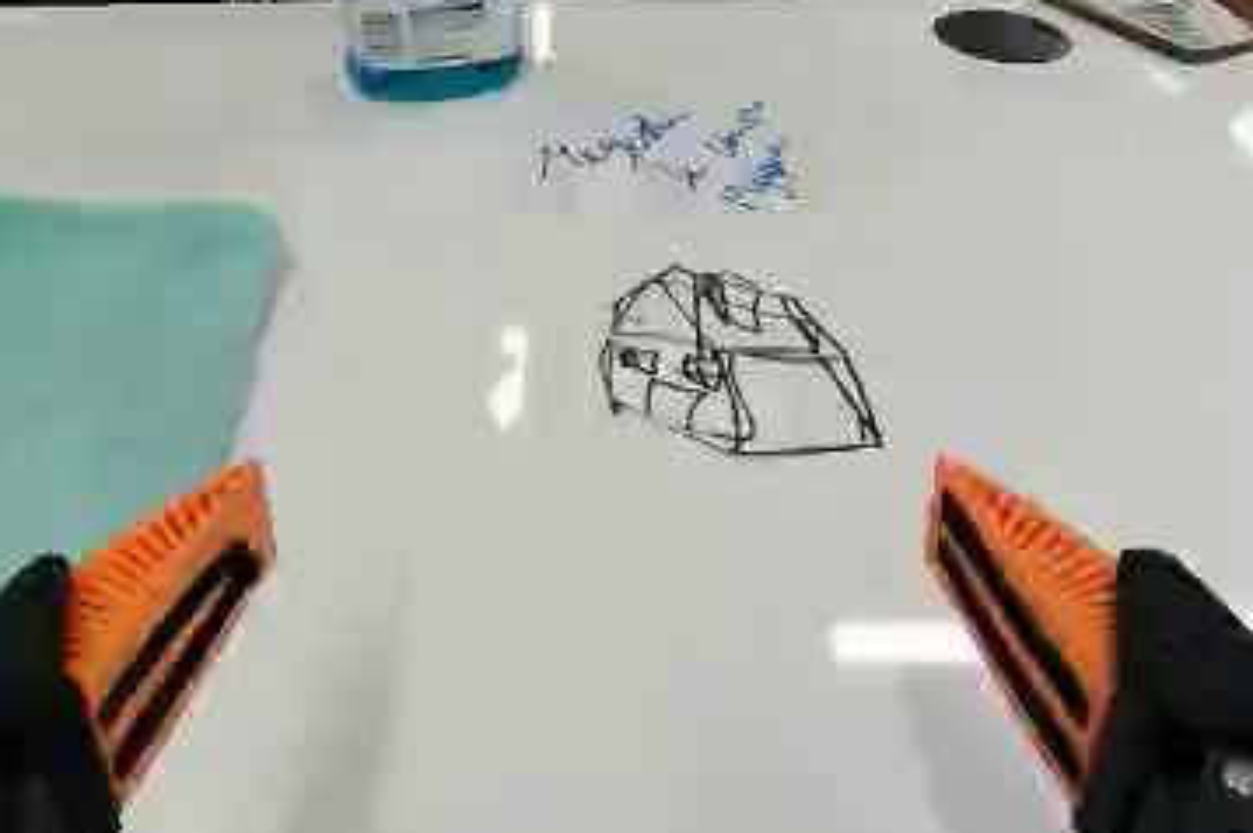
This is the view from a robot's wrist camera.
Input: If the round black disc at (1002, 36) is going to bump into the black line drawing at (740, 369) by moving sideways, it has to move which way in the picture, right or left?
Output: left
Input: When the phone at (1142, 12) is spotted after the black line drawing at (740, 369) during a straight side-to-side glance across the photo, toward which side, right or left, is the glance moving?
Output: right
